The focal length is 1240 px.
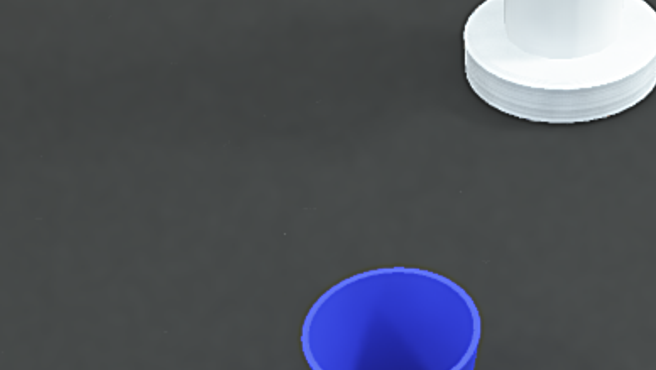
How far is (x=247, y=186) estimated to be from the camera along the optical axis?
810mm

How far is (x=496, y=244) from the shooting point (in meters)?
0.740

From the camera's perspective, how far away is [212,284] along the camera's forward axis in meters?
0.743

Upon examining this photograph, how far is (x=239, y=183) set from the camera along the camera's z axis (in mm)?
814

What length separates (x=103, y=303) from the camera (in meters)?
0.742

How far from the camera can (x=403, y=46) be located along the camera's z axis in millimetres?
916

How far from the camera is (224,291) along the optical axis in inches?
29.02

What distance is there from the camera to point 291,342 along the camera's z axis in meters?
0.699
